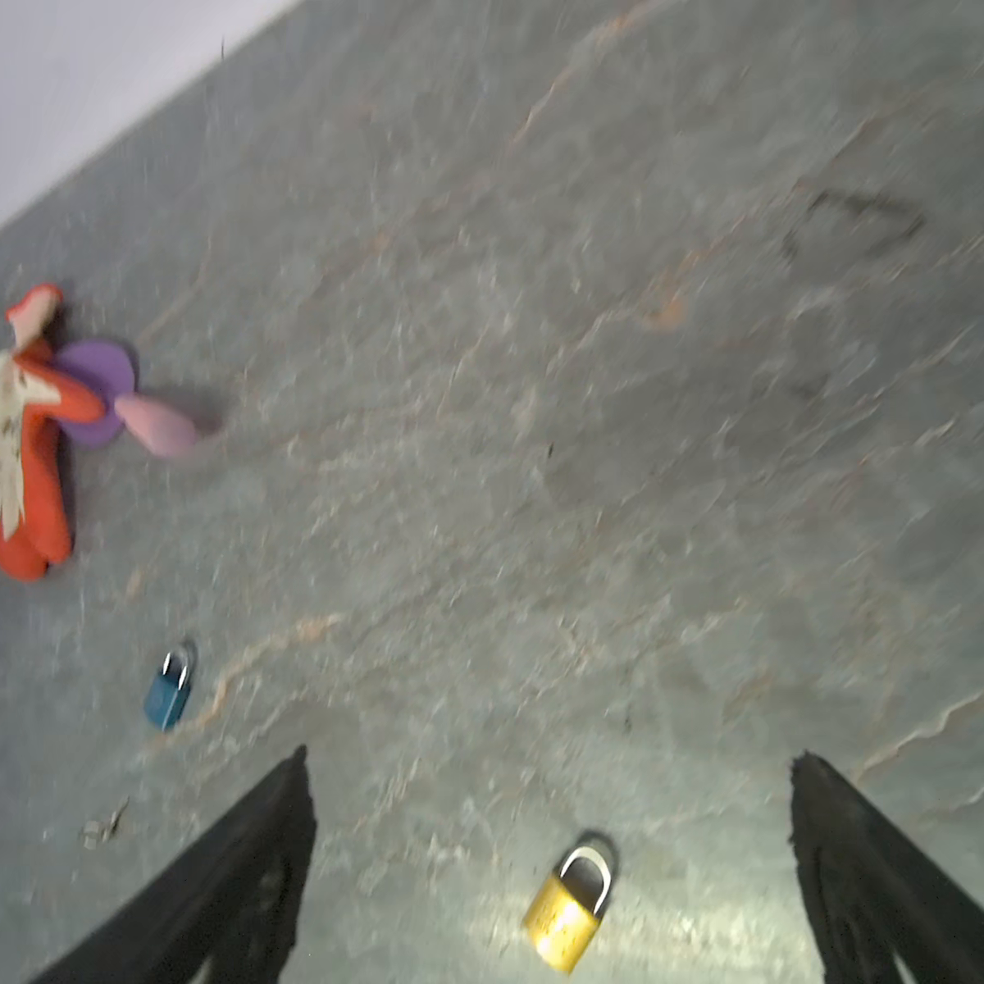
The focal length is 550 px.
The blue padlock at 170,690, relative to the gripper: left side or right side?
left

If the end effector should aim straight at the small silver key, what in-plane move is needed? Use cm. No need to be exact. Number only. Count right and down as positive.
(-28, 26)

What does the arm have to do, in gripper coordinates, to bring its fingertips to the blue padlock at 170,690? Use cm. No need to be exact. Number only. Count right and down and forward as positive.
(-22, 17, 18)

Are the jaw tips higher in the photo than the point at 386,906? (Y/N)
Y.

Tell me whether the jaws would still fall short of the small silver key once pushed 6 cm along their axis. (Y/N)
Y.

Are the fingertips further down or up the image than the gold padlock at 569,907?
Up.

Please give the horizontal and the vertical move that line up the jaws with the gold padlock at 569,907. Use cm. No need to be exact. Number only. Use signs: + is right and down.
(1, 15)

